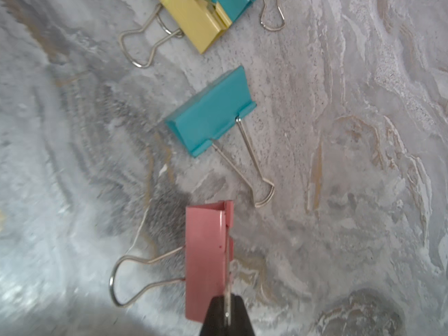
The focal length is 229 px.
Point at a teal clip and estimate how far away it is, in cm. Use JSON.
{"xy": [210, 111], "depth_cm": 13.2}
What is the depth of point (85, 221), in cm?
12.2
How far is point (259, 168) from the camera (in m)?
0.157
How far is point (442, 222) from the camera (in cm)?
23.7
